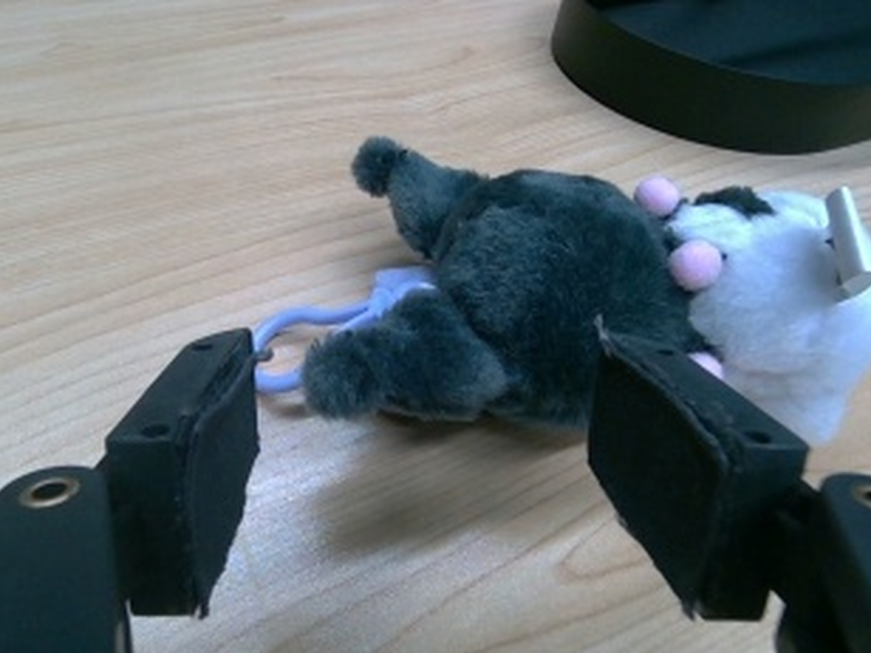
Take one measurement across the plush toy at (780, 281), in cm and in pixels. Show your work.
True size ~ 6.1 cm
Edges: (743, 188), (839, 426)
Apparent size = sqrt((839 - 743)**2 + (426 - 188)**2) = 257 px
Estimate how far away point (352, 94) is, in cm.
26.0
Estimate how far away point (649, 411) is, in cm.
8.3
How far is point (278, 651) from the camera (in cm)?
12.1
